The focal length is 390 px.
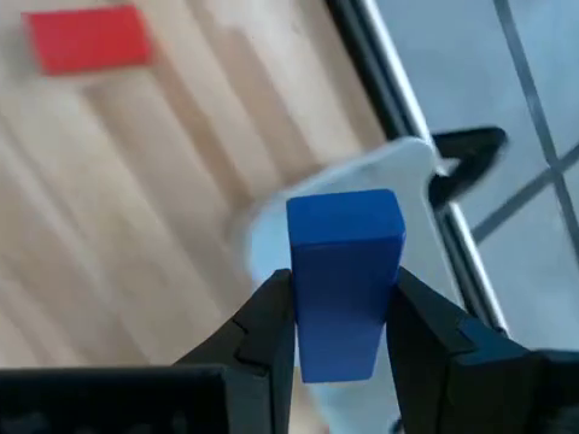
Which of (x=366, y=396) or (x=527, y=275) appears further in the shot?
(x=527, y=275)

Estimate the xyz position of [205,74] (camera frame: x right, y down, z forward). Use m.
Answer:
(-0.058, -0.098, 0.270)

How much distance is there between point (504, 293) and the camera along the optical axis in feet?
5.39

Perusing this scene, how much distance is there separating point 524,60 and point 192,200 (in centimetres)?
180.3

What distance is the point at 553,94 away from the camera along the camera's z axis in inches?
66.59

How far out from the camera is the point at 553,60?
1.68 meters

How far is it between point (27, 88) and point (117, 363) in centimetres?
18.1

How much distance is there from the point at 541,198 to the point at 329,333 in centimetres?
193.5

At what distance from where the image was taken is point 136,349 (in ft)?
0.88

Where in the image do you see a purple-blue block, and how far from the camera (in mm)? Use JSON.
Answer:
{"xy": [345, 261], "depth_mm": 84}

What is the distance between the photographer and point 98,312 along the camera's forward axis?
256mm

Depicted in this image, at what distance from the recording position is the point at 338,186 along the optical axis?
0.797 feet

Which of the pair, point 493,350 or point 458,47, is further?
point 458,47

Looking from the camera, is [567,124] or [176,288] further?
[567,124]

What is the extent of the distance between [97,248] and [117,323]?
2.05 inches

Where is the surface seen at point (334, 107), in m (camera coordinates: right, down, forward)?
(0.036, -0.087, 0.311)

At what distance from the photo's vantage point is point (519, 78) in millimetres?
1592

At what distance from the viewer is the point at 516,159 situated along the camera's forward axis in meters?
1.62
